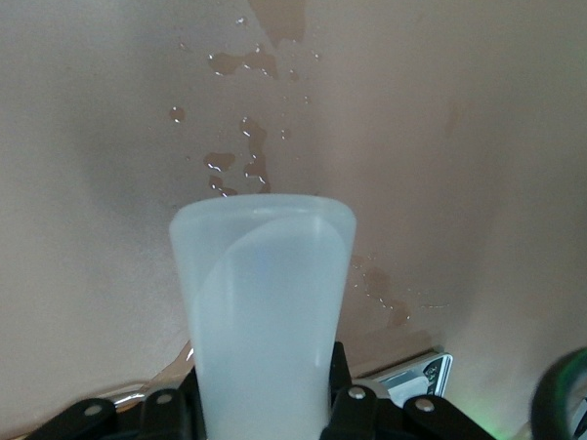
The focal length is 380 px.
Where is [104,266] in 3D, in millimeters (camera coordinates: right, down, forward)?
(-151, 38, 304)

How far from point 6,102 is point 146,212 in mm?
110

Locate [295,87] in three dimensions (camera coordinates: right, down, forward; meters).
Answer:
(0.002, -0.103, 0.292)

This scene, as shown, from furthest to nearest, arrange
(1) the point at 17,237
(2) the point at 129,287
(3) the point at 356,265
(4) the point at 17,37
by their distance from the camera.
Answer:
(3) the point at 356,265, (2) the point at 129,287, (1) the point at 17,237, (4) the point at 17,37

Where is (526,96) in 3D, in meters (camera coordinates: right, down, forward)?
(0.240, -0.128, 0.382)

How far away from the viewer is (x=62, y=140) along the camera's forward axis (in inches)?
9.90

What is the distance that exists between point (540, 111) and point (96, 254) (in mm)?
456

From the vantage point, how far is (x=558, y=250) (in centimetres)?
54.3

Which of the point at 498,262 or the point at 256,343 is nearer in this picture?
the point at 256,343

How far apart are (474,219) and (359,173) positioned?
18.2 cm

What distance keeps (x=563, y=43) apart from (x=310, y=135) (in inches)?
10.95

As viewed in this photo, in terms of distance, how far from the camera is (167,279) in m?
0.33

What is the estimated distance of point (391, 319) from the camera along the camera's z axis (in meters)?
0.47

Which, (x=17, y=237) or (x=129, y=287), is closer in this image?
(x=17, y=237)

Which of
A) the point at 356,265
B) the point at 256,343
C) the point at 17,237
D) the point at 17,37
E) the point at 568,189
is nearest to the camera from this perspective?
the point at 256,343

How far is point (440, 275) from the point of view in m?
0.47

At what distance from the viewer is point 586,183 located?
0.49 m

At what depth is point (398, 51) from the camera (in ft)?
1.01

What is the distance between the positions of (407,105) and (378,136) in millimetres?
37

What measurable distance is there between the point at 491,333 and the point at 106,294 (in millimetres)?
551

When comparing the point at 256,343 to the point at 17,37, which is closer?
the point at 256,343

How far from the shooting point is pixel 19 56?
8.80 inches

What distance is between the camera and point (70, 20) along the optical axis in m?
0.22
